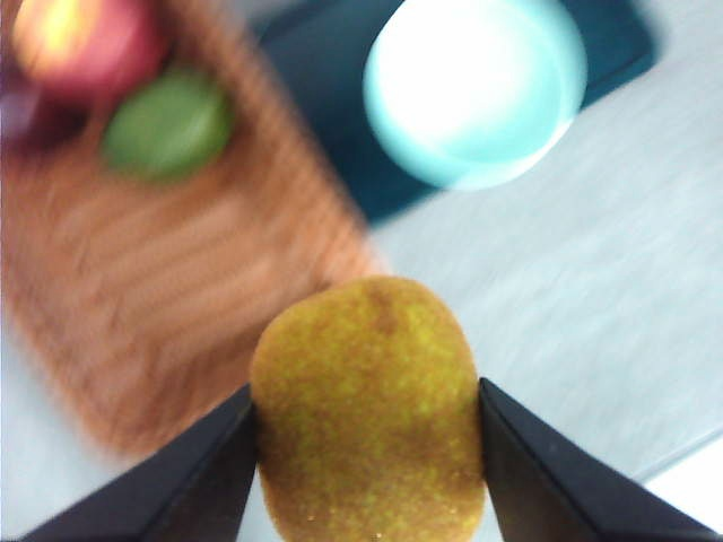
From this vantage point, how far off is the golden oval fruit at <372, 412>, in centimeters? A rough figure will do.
Roughly 11 centimeters.

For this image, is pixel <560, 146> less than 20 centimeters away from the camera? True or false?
False.

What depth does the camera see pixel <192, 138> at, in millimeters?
Roughly 298 millimeters.

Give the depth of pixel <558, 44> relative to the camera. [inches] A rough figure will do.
Around 12 inches.

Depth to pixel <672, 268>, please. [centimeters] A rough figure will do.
Maybe 37 centimeters.

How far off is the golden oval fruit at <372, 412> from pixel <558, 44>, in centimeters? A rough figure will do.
It comes to 29 centimeters.

